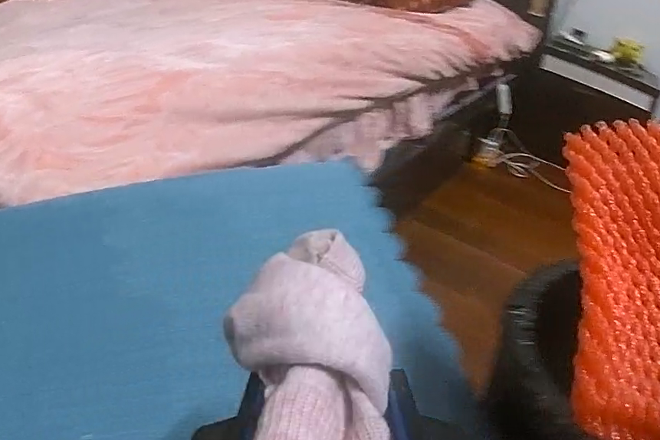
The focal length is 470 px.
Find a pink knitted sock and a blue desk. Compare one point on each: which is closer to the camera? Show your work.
Pink knitted sock: pixel (315, 393), depth ≈ 9.6 cm
Blue desk: pixel (4, 324), depth ≈ 29.3 cm
Depths: 9.6 < 29.3
Closer to the camera: pink knitted sock
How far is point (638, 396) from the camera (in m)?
0.13
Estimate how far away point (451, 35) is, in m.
1.19
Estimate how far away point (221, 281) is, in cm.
35.0
